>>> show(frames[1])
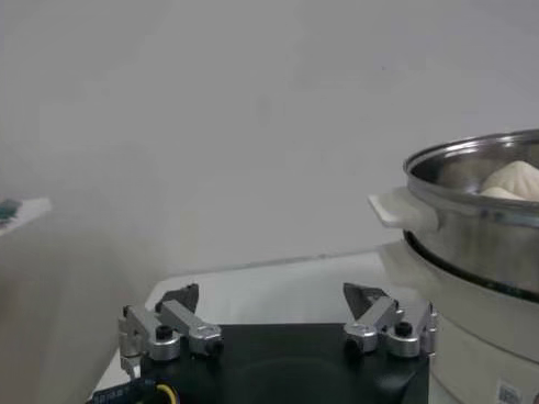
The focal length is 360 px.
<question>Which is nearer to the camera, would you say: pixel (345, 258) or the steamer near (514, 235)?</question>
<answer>The steamer near (514, 235).</answer>
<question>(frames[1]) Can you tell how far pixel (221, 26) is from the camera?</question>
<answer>58 centimeters or so.</answer>
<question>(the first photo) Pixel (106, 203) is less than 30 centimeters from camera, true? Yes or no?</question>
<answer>No.</answer>
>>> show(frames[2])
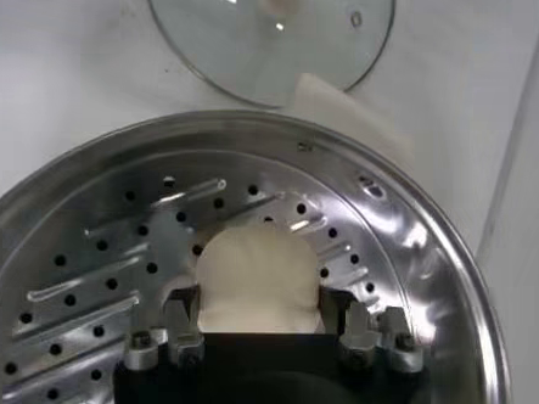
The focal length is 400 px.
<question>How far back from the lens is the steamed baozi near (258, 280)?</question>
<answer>I'd estimate 23 centimeters.</answer>
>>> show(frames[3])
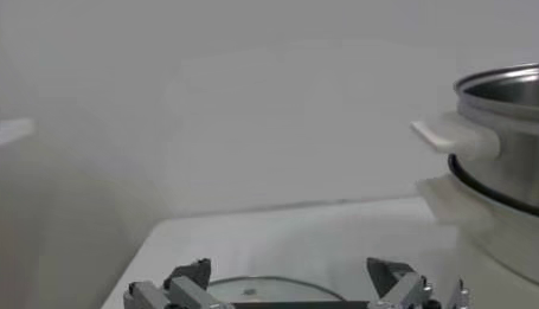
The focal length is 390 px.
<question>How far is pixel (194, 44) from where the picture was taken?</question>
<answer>Around 59 centimeters.</answer>
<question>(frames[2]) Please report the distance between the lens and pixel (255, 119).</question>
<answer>It's about 25 centimeters away.</answer>
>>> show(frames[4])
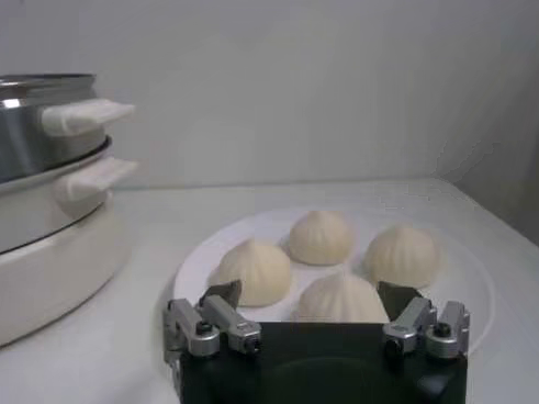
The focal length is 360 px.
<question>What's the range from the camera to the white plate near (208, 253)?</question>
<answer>The white plate near (208, 253) sits about 44 centimeters away.</answer>
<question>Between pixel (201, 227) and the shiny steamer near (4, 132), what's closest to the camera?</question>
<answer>The closer one is the shiny steamer near (4, 132).</answer>
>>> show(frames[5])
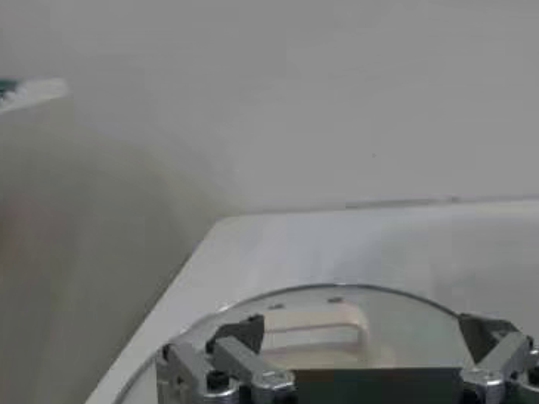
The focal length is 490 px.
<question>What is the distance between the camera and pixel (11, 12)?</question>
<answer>Its depth is about 65 centimeters.</answer>
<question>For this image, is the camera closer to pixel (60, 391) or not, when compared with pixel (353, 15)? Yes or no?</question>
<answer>No.</answer>
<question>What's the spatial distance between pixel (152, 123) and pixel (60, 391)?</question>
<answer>Best guess: 53 centimeters.</answer>
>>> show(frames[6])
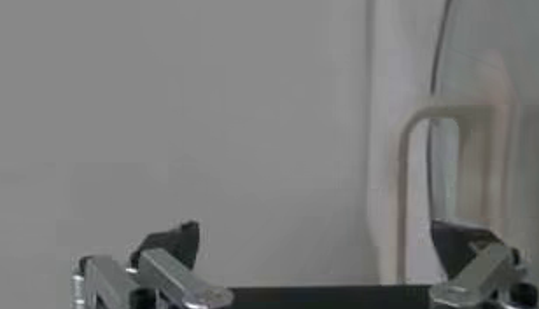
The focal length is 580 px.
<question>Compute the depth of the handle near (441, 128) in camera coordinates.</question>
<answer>Close to 35 centimeters.</answer>
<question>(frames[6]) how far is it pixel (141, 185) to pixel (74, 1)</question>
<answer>~19 centimeters</answer>
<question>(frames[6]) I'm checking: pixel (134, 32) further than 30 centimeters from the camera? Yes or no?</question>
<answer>Yes.</answer>
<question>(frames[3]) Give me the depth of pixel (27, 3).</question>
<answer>The depth is 58 centimeters.</answer>
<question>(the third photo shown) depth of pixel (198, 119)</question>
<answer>I'd estimate 63 centimeters.</answer>
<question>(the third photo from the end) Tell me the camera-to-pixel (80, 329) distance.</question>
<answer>36 centimeters or so.</answer>
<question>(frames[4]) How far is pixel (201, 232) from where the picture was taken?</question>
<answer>54 centimeters or so.</answer>
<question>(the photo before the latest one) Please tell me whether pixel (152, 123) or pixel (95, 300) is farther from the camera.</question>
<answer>Pixel (95, 300), by depth.</answer>
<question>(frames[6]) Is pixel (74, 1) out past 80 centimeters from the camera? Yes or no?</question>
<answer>No.</answer>
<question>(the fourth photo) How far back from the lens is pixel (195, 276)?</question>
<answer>It's about 40 centimeters away.</answer>
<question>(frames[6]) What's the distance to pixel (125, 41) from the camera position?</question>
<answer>Roughly 55 centimeters from the viewpoint.</answer>
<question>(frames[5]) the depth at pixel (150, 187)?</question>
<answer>About 71 centimeters.</answer>
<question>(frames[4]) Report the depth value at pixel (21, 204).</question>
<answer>30 centimeters from the camera.</answer>
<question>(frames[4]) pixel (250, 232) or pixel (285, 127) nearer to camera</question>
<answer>It's pixel (250, 232).</answer>
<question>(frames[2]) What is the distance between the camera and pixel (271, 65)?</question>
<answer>42 centimeters, roughly.</answer>
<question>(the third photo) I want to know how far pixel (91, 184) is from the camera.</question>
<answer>Roughly 67 centimeters.</answer>
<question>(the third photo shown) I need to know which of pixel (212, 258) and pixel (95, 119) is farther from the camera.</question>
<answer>It would be pixel (95, 119).</answer>
